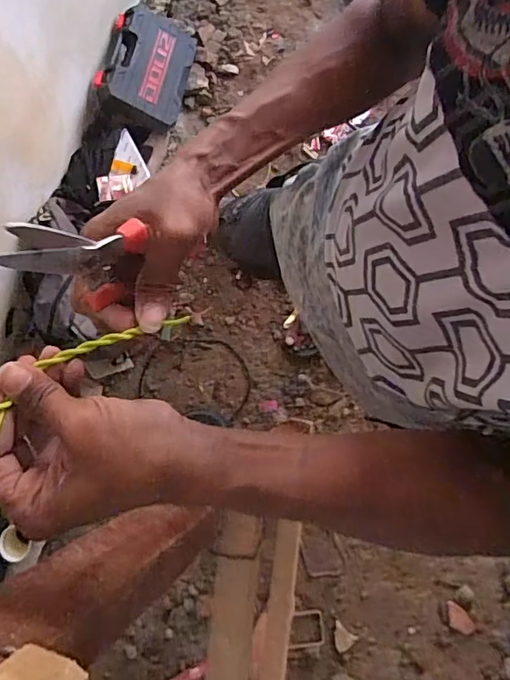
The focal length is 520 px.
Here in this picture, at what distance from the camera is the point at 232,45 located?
1.36m

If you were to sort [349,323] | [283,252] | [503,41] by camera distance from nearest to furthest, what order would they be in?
[503,41] → [349,323] → [283,252]

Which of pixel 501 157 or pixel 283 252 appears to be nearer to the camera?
pixel 501 157

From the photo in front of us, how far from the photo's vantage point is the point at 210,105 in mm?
1369

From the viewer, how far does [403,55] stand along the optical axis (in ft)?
1.27

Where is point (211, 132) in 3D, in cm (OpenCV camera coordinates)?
(-3.2, -15.2, 35.5)

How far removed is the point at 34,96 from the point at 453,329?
1.00 meters

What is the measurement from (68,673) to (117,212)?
22.6cm

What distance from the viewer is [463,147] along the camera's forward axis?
257mm

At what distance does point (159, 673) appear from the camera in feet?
4.61

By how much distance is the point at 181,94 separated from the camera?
1304 millimetres

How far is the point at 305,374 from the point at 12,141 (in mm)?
897

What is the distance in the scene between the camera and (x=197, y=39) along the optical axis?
133.6cm

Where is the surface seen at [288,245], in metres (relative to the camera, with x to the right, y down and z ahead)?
(0.038, -0.116, 0.613)

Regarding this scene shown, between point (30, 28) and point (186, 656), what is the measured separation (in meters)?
1.44

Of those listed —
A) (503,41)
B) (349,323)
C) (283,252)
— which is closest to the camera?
(503,41)

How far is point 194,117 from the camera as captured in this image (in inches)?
53.40

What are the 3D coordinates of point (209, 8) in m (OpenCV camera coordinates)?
(-0.130, -0.968, 1.348)

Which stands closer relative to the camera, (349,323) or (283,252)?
(349,323)

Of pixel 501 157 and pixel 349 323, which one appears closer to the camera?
pixel 501 157

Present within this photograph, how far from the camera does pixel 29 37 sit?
885 millimetres

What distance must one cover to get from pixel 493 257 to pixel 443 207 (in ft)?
0.12

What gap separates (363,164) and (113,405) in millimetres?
282
